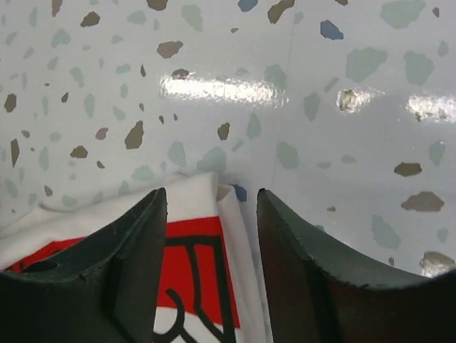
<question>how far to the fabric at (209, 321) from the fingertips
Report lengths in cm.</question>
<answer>11.4 centimetres</answer>
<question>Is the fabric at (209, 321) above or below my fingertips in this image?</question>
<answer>below</answer>
